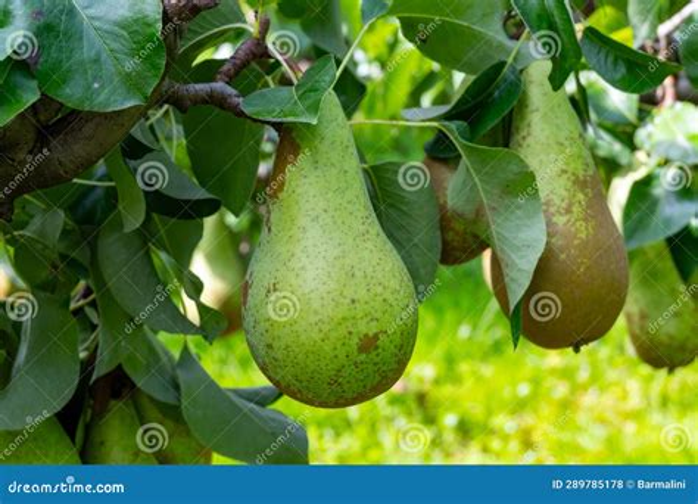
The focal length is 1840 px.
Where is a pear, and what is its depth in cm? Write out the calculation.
Position in the image: (326, 276)
Opposite edges: (326, 96), (337, 406)
Apparent size = sqrt((337 - 326)^2 + (406 - 96)^2) = 310 px
Real size ≈ 11.7 cm
Distance = focal length * real size / apparent size = 1840 * 11.7 / 310 = 69.4 cm
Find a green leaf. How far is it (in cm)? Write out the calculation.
Position in the image: (501, 208)
Opposite edges: (446, 123), (529, 283)
Apparent size = sqrt((529 - 446)^2 + (283 - 123)^2) = 180 px
Real size ≈ 7.2 cm
Distance = focal length * real size / apparent size = 1840 * 7.2 / 180 = 73.6 cm
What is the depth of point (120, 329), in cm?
80.0
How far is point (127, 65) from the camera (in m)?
0.662
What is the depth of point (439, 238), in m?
0.785
